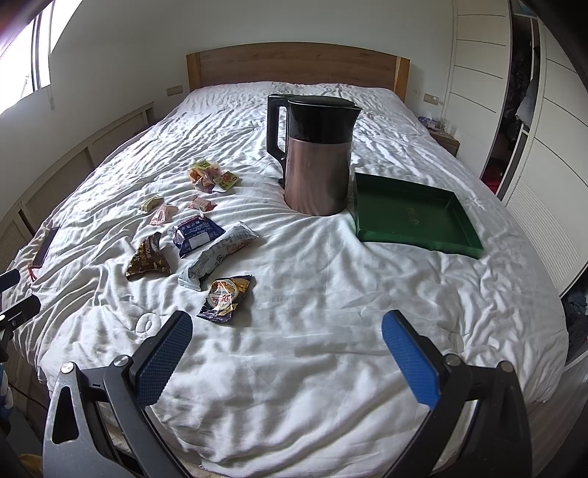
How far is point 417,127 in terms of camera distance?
107.8 cm

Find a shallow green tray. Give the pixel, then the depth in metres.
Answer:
(415, 221), 0.453 metres

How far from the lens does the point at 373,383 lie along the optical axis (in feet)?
0.704

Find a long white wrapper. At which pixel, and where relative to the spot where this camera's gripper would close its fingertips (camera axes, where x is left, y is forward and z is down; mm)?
(217,257), offset (115, 231, -18)

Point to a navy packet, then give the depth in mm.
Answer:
[196, 229], 392 mm

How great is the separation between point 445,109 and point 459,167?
5.040 ft

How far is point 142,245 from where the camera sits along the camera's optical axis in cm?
34.1

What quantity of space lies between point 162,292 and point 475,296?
0.549m

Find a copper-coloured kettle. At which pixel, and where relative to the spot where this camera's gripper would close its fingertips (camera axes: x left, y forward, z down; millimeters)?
(318, 157), offset (-57, 267, -200)

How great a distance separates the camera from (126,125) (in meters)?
1.342

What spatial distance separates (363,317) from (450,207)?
0.448m

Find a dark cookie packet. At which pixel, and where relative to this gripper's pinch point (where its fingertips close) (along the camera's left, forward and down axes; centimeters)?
(226, 299), offset (8.4, 16.8, 3.6)

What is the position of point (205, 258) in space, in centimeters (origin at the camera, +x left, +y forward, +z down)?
(12.9, 34.4, 2.0)

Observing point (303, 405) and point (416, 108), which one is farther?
point (416, 108)

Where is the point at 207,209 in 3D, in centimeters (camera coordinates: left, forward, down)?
(17.1, 46.3, -8.0)

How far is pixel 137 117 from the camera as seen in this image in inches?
57.70

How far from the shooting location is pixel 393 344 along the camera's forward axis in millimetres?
94

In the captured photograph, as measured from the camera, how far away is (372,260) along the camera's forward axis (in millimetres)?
360

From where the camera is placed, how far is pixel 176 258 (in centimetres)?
37.5

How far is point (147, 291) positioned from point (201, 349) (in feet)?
0.489

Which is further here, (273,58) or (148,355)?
(273,58)

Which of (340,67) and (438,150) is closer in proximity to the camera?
(438,150)
